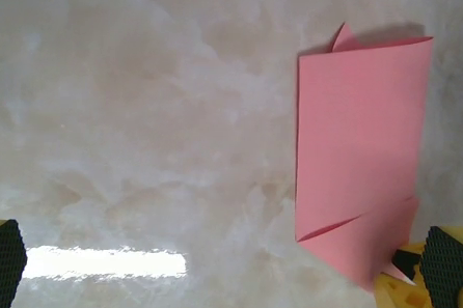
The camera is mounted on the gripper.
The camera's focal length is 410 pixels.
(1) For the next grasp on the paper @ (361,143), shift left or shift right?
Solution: right
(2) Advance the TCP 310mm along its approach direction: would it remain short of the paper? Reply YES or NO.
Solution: NO
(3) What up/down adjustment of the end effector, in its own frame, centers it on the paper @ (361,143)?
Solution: 53mm down
